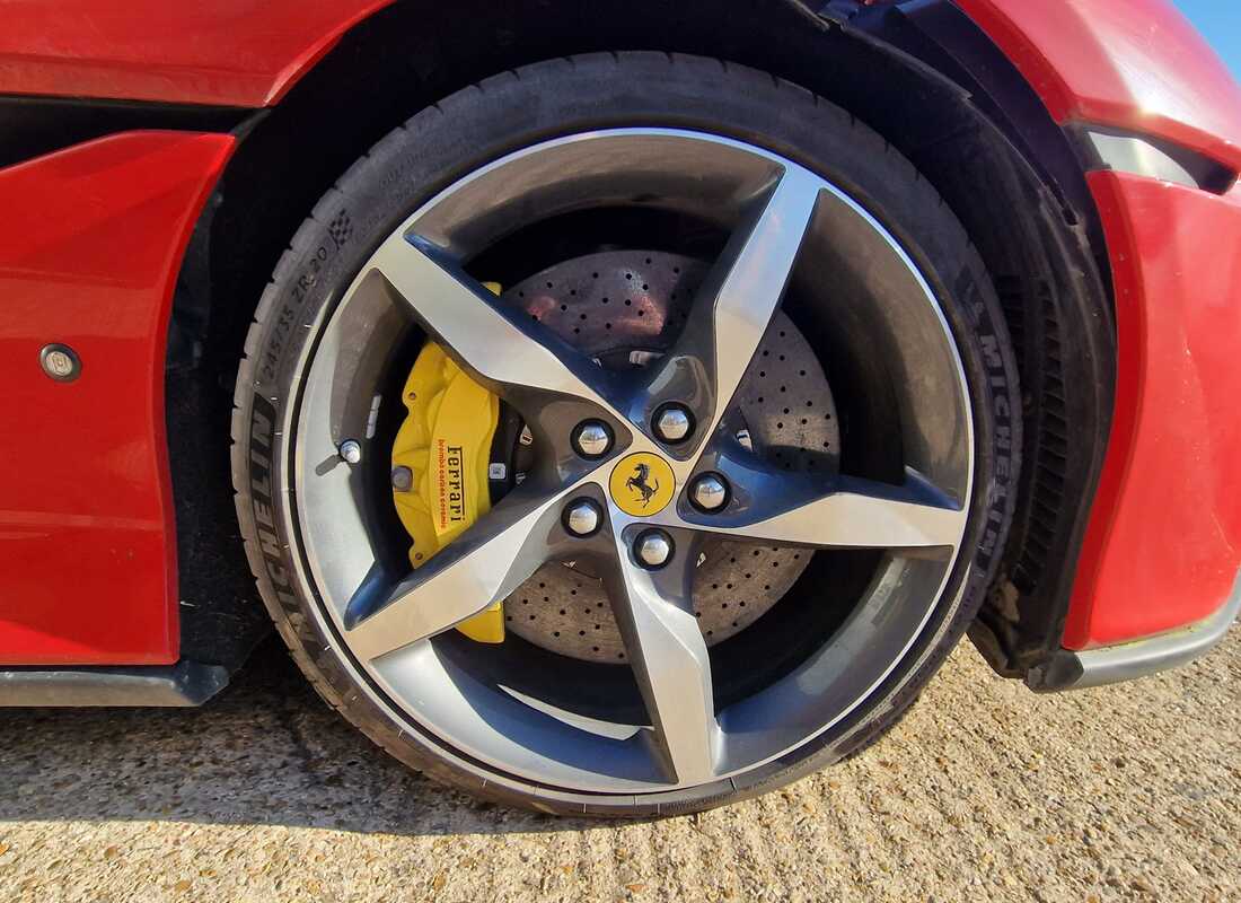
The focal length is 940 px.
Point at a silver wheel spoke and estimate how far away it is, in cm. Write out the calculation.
Position in the image: (737, 300)
Endpoints: (697, 443), (804, 172)
Span in the image = √((804 - 697)² + (443 - 172)²) = 291 px
Real span ≈ 23.6 cm
Depth = focal length × real span / span in the image = 940 × 23.6 / 291 = 76.2 cm
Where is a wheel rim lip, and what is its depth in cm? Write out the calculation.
Position in the image: (423, 651)
Endpoints: (344, 660), (940, 313)
Span in the image = √((940 - 344)² + (660 - 313)²) = 690 px
Real span ≈ 58.1 cm
Depth = focal length × real span / span in the image = 940 × 58.1 / 690 = 79.2 cm
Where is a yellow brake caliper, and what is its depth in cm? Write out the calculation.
Position in the image: (447, 464)
Endpoints: (461, 632), (486, 282)
Span in the image = √((486 - 461)² + (632 - 282)²) = 351 px
Real span ≈ 31.1 cm
Depth = focal length × real span / span in the image = 940 × 31.1 / 351 = 83.3 cm
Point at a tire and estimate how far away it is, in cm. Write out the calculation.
Position in the image: (524, 126)
Endpoints: (232, 431), (995, 300)
Span in the image = √((995 - 232)² + (431 - 300)²) = 774 px
Real span ≈ 62.9 cm
Depth = focal length × real span / span in the image = 940 × 62.9 / 774 = 76.4 cm
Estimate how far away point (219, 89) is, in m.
0.70
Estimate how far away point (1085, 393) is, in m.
0.79
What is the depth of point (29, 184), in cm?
68.9
